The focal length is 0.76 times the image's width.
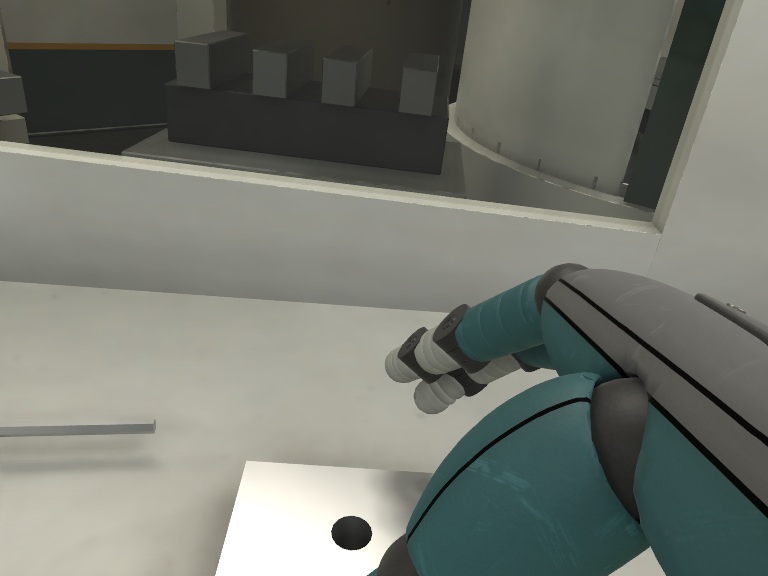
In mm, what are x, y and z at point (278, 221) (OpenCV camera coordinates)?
(-82, -52, 455)

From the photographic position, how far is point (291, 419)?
23.1 cm

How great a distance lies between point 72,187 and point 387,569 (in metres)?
0.458

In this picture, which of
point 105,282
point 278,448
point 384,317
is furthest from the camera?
point 105,282

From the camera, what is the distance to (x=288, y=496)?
0.177 m

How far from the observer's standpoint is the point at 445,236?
1.469 ft

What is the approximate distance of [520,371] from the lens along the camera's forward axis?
0.905 ft

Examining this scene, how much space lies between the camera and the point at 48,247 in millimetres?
485

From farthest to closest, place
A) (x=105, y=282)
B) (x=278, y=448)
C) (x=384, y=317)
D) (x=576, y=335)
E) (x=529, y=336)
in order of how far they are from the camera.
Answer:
(x=105, y=282) > (x=384, y=317) > (x=278, y=448) > (x=529, y=336) > (x=576, y=335)

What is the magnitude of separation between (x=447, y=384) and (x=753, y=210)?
0.350m

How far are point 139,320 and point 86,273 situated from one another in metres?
0.251

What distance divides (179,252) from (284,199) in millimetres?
103

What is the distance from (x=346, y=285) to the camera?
0.475 m

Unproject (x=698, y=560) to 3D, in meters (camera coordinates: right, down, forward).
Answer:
(0.031, 0.027, 0.057)

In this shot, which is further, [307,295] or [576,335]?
[307,295]

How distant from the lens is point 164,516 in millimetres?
186

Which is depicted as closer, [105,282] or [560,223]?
[560,223]

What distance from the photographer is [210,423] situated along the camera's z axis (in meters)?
0.225

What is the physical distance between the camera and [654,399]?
0.231 ft

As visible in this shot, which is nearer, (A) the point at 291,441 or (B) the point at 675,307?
(B) the point at 675,307

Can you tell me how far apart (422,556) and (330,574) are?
0.085m

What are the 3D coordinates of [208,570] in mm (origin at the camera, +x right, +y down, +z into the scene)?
(-51, 83, 171)

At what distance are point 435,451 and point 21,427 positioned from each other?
0.144 m
